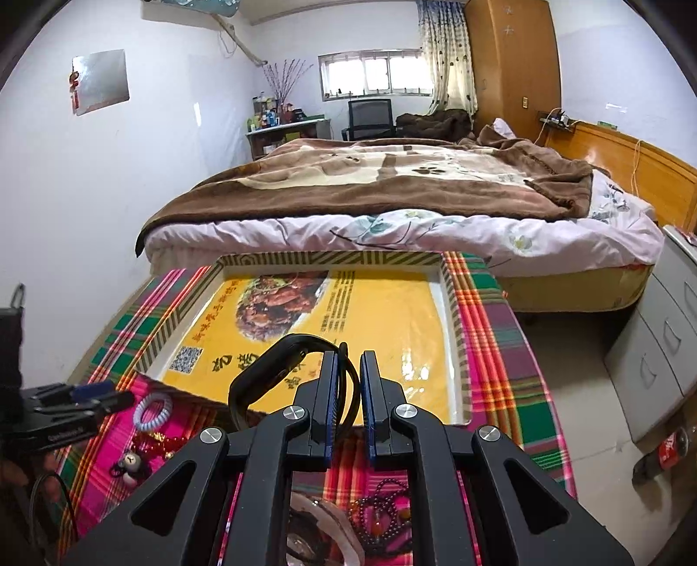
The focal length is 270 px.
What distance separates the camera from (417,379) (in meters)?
0.225

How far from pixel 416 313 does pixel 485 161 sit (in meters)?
1.306

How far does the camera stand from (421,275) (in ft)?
1.132

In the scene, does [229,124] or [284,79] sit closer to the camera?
[229,124]

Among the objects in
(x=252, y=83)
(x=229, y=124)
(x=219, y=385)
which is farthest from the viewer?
(x=252, y=83)

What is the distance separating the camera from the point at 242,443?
62mm

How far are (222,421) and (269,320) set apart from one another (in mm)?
131

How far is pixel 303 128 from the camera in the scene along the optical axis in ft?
7.502

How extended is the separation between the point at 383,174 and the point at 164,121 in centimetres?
151.4

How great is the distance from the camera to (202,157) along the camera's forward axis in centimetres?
167.8

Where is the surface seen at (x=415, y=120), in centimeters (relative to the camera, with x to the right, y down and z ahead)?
(59.5, -144.4, 201.5)

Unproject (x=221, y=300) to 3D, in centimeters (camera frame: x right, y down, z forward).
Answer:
(-17.8, 2.3, 34.7)

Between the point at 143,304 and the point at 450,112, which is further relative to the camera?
the point at 450,112

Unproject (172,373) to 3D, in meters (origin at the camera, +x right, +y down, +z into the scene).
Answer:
(-0.200, 0.101, 0.246)

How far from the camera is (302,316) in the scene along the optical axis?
0.302m

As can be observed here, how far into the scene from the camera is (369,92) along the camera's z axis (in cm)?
226.3

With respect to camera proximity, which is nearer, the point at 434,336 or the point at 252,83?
the point at 434,336

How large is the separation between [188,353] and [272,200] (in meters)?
0.617

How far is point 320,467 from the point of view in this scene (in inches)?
2.35

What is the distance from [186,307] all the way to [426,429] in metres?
0.337

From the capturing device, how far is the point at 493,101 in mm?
1534

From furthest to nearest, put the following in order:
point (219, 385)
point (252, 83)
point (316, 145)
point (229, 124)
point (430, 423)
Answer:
point (252, 83), point (229, 124), point (316, 145), point (219, 385), point (430, 423)

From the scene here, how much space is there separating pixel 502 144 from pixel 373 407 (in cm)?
191.4
